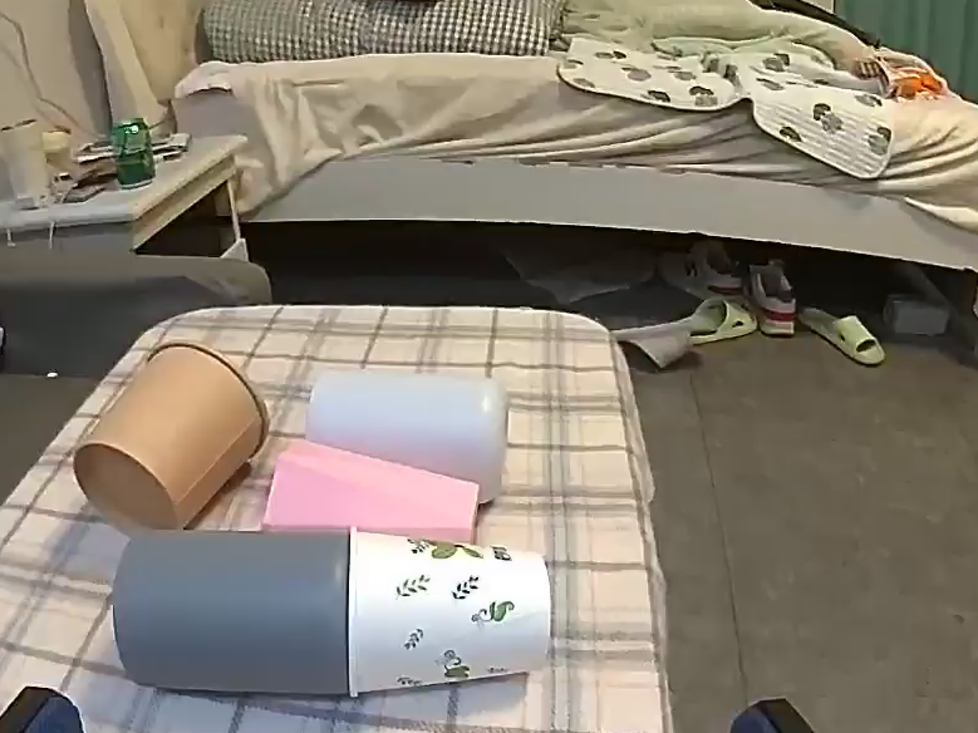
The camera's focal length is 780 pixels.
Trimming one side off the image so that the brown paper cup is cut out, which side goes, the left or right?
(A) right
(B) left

B

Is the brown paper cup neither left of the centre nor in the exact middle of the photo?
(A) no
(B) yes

A

